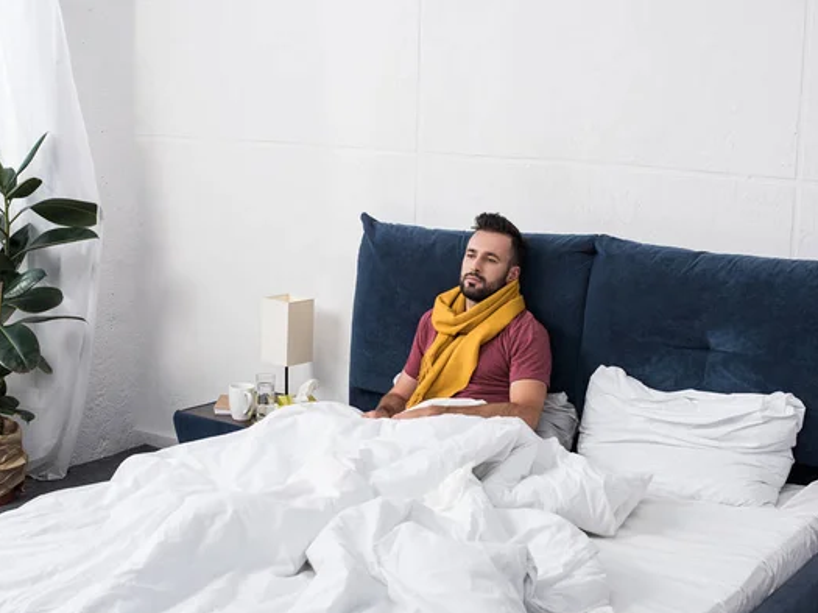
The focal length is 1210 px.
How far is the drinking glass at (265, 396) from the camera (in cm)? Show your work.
Opposite edges: (263, 373), (263, 418)
Real size ≈ 15.8 cm
Size in pixels = 418 - 373 = 45 px
Depth = focal length · real size / size in pixels = 1210 · 15.8 / 45 = 424.8 cm
